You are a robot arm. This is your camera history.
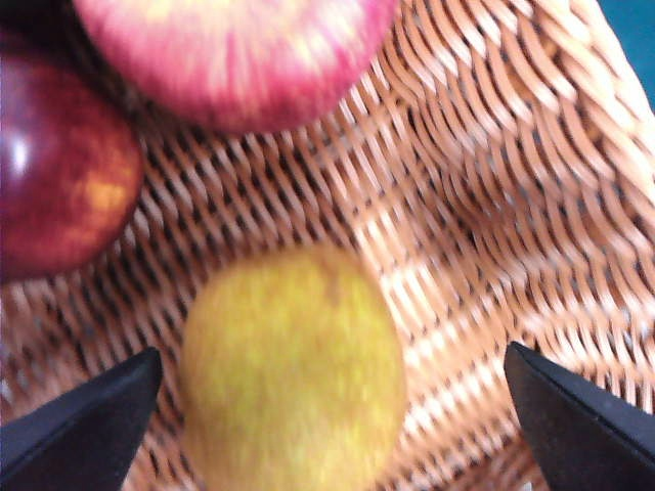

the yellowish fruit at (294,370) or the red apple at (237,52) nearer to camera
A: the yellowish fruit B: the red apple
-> B
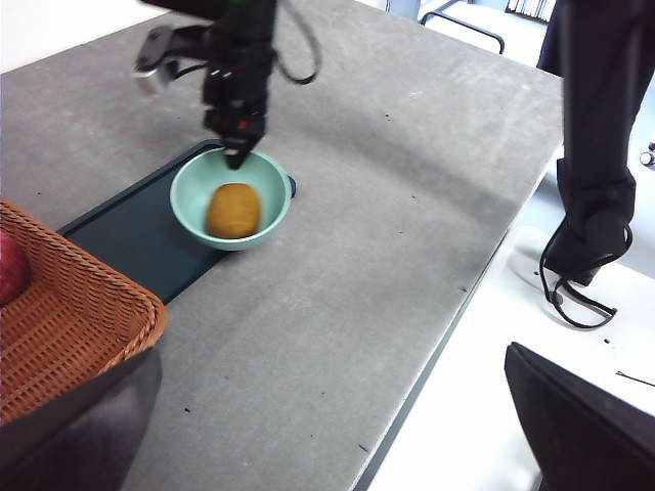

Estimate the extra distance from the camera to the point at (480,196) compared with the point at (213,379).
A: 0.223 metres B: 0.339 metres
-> A
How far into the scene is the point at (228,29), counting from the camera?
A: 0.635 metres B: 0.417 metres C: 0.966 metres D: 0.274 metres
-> B
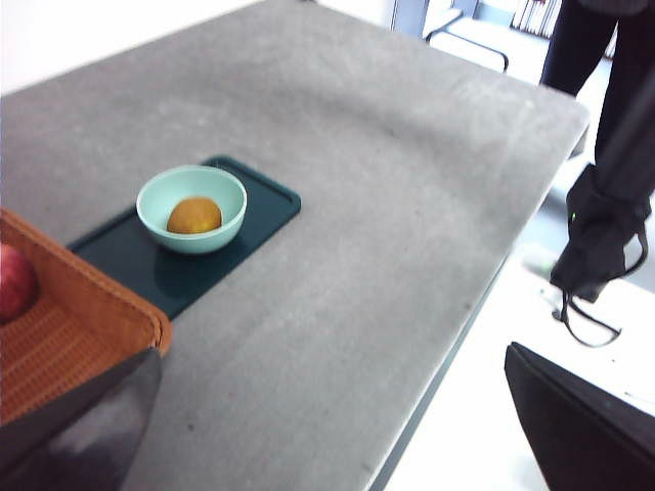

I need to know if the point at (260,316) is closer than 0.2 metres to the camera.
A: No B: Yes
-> A
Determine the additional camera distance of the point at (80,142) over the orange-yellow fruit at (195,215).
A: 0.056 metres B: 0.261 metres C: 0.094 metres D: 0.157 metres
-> D
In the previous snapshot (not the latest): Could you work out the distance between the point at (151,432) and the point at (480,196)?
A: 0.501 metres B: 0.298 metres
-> A
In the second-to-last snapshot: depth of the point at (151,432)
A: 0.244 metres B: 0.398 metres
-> B
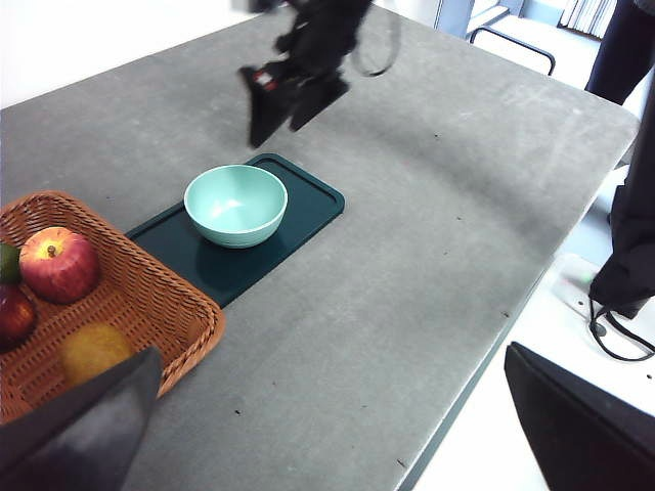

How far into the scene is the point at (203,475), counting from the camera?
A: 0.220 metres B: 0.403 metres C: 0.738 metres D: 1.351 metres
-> B
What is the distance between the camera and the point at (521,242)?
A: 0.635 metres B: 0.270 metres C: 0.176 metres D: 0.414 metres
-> A
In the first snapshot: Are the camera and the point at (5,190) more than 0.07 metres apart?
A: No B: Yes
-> B
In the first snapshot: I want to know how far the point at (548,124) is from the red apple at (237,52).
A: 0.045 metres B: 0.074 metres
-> B
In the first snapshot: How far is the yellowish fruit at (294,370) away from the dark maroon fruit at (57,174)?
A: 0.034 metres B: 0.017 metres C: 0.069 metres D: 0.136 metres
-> C
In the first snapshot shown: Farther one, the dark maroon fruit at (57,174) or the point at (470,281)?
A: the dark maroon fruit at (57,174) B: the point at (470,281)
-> B
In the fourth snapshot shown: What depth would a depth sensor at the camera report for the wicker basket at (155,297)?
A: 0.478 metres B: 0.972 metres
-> A
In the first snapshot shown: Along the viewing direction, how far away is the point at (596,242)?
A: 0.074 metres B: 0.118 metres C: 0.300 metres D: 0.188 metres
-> B
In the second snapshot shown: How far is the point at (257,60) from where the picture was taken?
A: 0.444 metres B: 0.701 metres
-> A
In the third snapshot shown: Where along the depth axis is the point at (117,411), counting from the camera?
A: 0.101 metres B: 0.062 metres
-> A
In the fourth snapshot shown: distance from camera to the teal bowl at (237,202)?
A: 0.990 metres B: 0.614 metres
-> B
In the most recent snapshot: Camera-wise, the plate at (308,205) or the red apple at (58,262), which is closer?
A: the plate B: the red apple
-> B
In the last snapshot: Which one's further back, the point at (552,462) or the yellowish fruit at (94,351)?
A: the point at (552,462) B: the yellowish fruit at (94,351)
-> B
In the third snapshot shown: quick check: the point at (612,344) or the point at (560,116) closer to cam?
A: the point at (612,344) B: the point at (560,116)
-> A
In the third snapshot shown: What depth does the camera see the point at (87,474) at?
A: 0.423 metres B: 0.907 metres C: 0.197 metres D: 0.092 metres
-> D
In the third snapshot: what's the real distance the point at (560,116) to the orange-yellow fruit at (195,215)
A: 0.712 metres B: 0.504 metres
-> A
